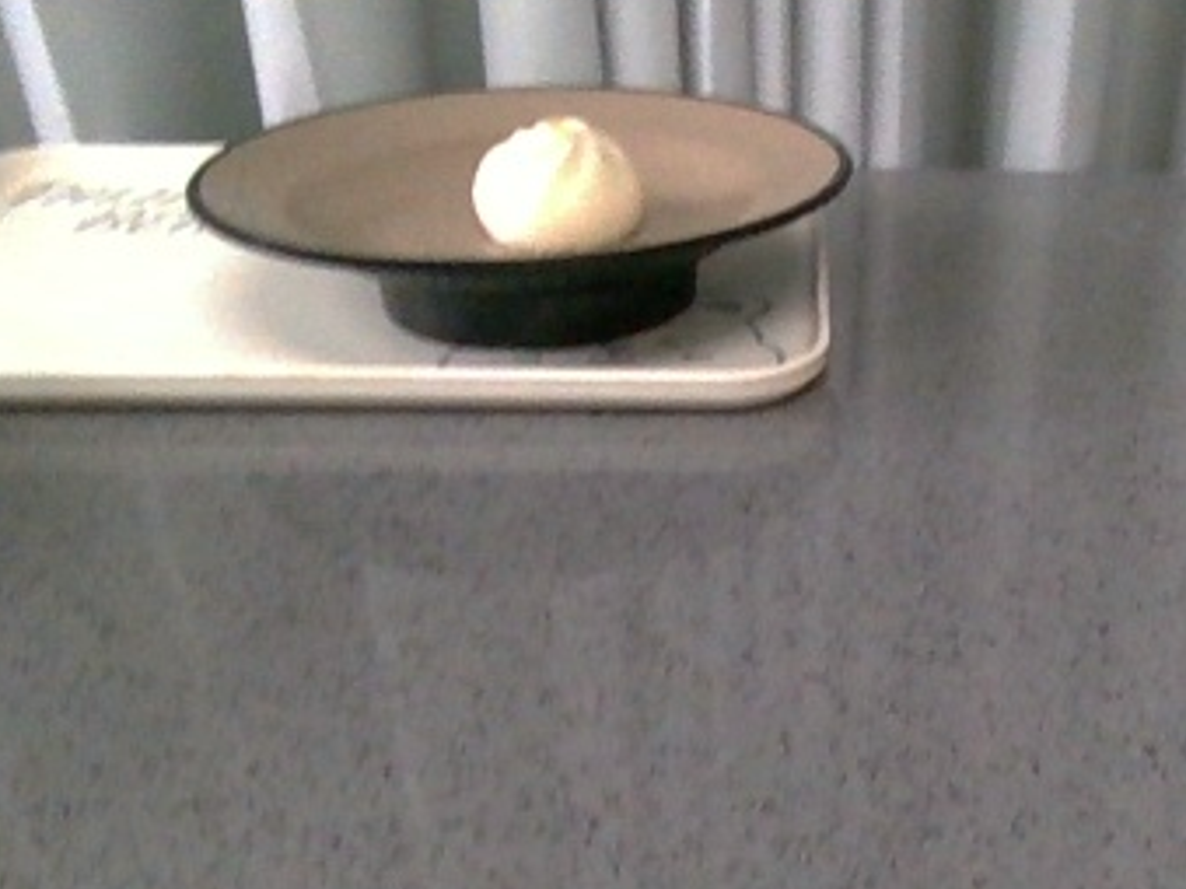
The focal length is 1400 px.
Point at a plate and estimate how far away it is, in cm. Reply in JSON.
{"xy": [355, 183], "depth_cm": 52.2}
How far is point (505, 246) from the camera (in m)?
0.49
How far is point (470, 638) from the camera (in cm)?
32.3
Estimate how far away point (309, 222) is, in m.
0.48
